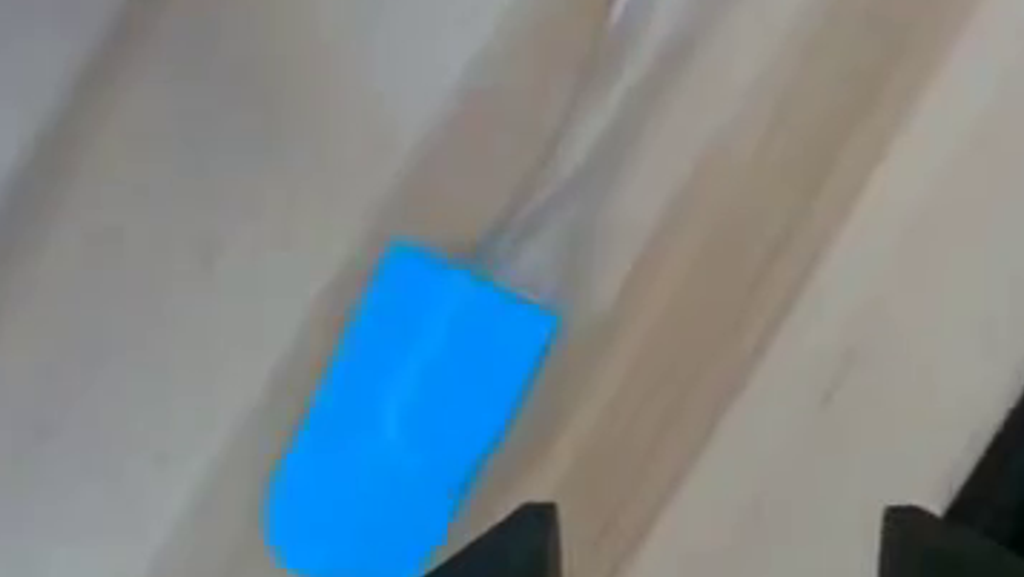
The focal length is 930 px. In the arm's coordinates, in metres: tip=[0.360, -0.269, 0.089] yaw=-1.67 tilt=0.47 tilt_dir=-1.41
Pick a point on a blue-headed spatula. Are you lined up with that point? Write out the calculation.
Blue-headed spatula: at (403, 417)
Spot straight below the gripper: (526, 406)
Gap right in the image ≈ -0.022 m
Gap up in the image ≈ 0.001 m
Image right, in the arm's axes = (cos(yaw), sin(yaw)) = (cos(-1.67), sin(-1.67)) = (-0.099, -0.995)
Image up, in the arm's axes = (-sin(yaw), cos(yaw)) = (0.995, -0.099)
Move = gap right × image right + gap up × image up = -0.022 × (-0.099, -0.995) + 0.001 × (0.995, -0.099) = (0.003, 0.022) m
New position = tip + move = (0.360, -0.269) + (0.003, 0.022) = (0.363, -0.247) m
Length of the move = √(0.003² + 0.022²) = 0.022 m
Lined up (within 0.02 m)? 0.022 ≥ 0.02, so no
